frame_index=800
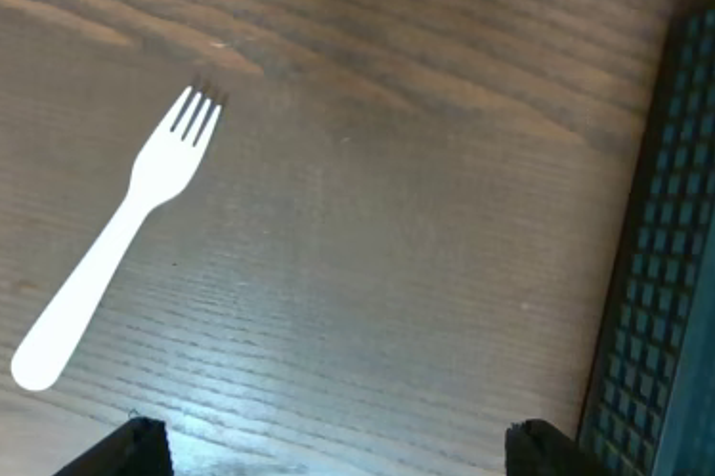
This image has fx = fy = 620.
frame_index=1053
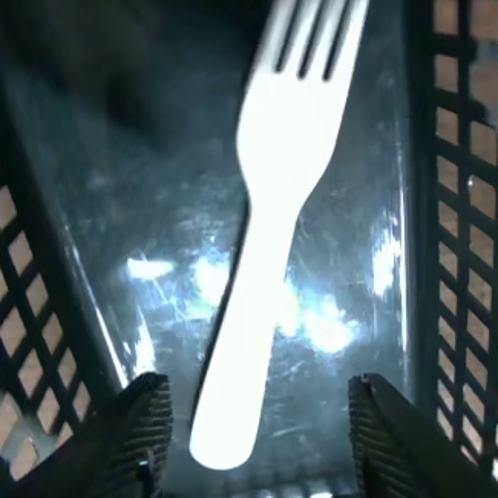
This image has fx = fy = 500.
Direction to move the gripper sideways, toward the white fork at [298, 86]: right.
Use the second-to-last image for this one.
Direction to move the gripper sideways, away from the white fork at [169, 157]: right.
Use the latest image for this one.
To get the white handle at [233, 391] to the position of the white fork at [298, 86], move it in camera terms 1.8 cm right, 9.0 cm up and 4.1 cm back.
